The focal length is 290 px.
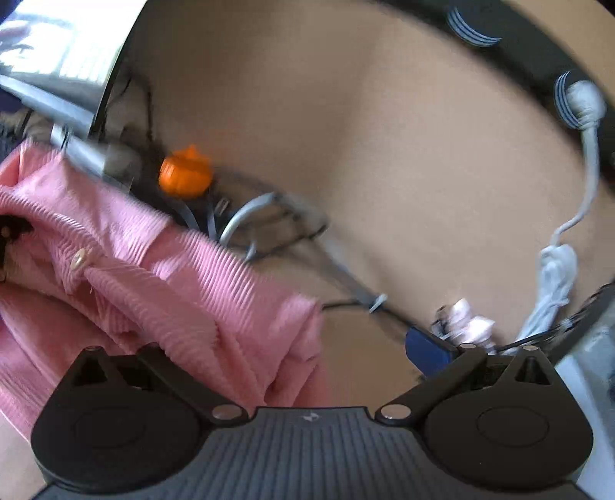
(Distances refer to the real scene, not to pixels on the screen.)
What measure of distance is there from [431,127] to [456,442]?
27.3cm

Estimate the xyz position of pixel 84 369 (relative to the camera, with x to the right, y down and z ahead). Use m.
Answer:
(-0.067, 0.032, 0.060)

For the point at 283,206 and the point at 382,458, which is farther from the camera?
the point at 283,206

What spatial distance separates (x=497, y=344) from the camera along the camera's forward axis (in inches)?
12.08

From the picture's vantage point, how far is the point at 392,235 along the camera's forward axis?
298mm

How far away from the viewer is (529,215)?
9.62 inches

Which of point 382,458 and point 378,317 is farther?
point 378,317

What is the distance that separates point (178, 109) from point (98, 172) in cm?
12.9

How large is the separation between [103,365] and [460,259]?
12.59 inches

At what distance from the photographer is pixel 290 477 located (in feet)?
0.127

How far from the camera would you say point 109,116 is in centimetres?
29.9

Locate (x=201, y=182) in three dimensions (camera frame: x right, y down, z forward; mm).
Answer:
(-117, -83, 279)

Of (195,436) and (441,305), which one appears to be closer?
(195,436)

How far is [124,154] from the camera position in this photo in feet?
0.975

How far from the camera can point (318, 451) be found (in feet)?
0.149

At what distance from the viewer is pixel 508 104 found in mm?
204

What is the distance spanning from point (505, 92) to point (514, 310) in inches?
9.97
